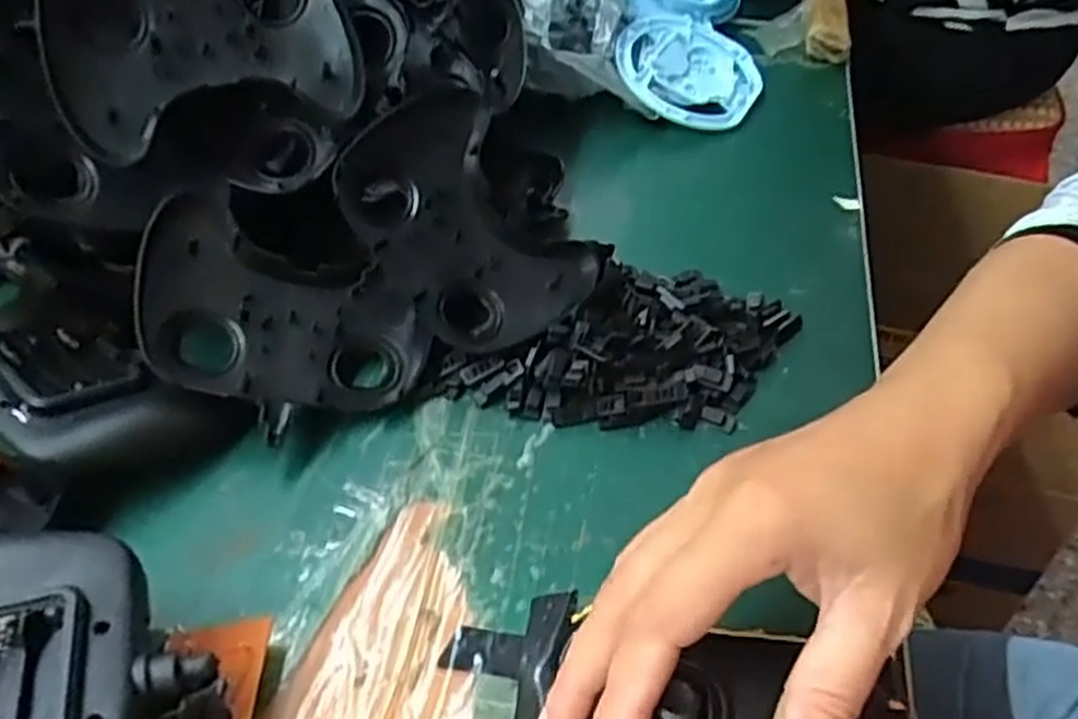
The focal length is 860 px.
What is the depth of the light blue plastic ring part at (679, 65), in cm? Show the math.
Edge pixels: (618, 72), (760, 72)
True span ≈ 9.8 cm
Span in pixels = 760 - 618 = 142 px
Distance from the camera = focal length · true span / span in pixels = 860 · 9.8 / 142 = 59.4 cm
